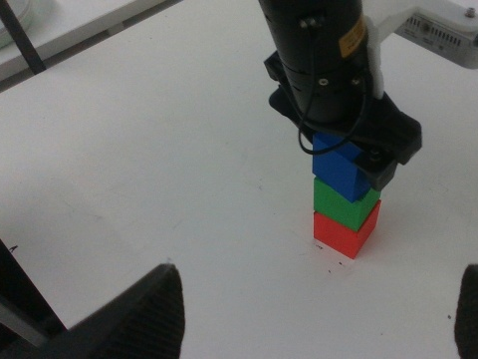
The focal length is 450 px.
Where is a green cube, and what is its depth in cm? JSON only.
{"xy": [348, 212], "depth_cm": 41.2}
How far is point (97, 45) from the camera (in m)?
0.700
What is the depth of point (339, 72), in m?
0.269
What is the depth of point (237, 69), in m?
0.670
